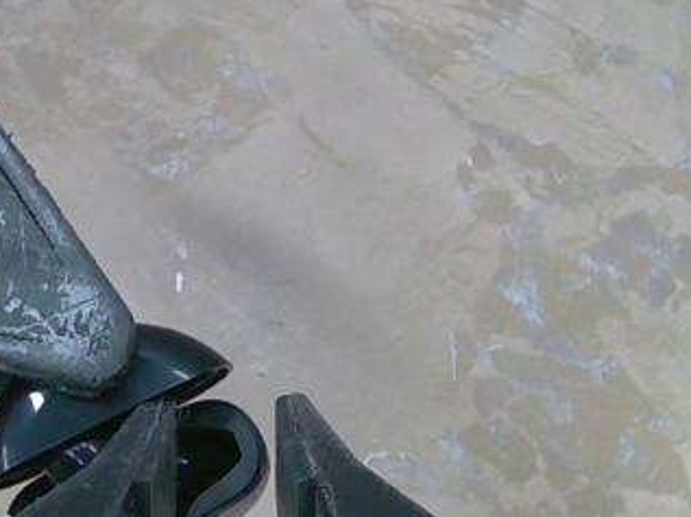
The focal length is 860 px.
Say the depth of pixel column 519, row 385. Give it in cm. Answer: ~33.5cm
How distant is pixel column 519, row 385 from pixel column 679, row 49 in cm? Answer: ~18.7cm
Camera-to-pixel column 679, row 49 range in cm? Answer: ~42.0cm
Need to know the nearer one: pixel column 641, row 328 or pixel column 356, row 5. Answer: Pixel column 641, row 328
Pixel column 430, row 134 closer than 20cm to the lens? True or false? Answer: False
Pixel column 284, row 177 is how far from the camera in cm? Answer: ~37.7cm
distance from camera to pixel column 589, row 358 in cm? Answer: ~34.2cm
